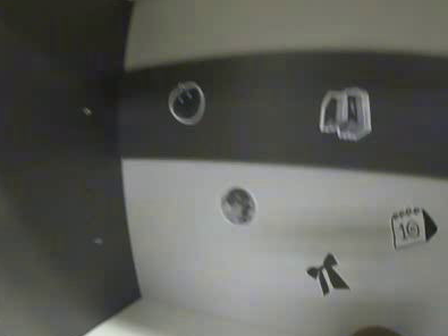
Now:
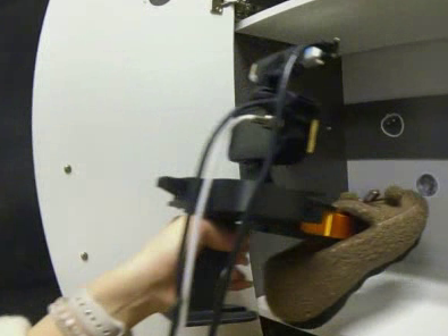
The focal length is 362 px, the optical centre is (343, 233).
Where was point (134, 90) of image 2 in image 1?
out of view
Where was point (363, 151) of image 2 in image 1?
[141, 148]
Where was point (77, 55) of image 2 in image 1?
out of view
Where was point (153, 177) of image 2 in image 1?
out of view
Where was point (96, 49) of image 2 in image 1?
out of view
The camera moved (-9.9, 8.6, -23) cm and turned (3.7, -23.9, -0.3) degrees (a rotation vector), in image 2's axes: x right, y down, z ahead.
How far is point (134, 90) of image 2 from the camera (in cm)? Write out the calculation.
Match in image 1: out of view, so can't triangulate
Depth by eye ~ 32.5 cm
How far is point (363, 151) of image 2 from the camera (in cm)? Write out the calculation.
Match in image 1: (141, 148)
Lens distortion: too large to triangulate
Depth by eye ~ 64.4 cm
